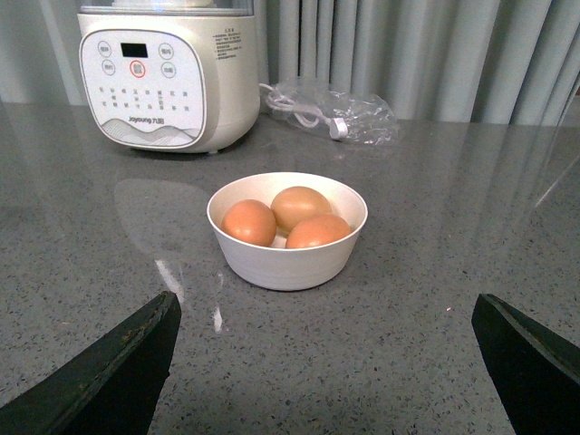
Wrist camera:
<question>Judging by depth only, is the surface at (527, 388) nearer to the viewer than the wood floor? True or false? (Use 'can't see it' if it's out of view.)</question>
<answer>can't see it</answer>
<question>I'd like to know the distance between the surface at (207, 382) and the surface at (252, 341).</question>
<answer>36 millimetres</answer>
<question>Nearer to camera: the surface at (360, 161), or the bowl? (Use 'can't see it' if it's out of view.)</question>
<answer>the bowl</answer>
